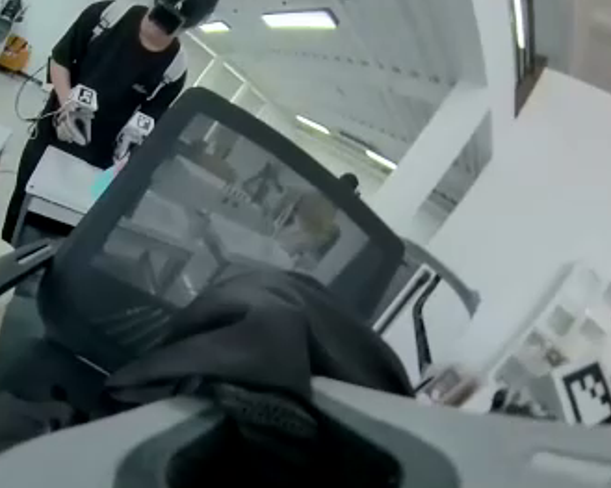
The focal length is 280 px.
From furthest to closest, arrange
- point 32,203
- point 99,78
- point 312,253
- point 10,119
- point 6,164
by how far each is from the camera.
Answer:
point 10,119 → point 6,164 → point 99,78 → point 32,203 → point 312,253

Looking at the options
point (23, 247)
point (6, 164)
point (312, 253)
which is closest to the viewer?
point (23, 247)

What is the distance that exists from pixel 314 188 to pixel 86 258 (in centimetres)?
37.6

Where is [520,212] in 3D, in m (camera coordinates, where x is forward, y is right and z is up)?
(2.258, 1.937, 0.273)

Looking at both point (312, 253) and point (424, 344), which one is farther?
point (424, 344)

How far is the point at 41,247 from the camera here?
283 mm

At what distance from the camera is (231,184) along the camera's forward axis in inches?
16.50

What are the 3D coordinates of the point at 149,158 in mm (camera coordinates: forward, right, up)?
(360, -226, 127)

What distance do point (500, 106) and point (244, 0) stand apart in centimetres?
331.2

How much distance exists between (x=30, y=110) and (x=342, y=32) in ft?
13.135

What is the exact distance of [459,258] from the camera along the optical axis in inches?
97.14

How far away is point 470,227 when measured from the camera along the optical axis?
249.8 centimetres

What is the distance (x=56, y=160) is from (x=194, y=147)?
2.814ft

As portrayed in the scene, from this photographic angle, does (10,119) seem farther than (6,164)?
Yes

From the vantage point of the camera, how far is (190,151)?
0.390 m

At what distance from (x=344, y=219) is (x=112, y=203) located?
37.6cm

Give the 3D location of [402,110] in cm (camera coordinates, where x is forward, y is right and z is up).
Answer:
(341.6, 128.2, 171.4)

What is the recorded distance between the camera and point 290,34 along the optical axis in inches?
129.12

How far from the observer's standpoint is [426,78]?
8.458ft

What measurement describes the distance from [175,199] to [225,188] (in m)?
0.079

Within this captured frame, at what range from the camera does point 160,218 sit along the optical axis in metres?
0.370

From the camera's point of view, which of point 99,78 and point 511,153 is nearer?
point 99,78

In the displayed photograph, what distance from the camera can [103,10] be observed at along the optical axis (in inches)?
26.48
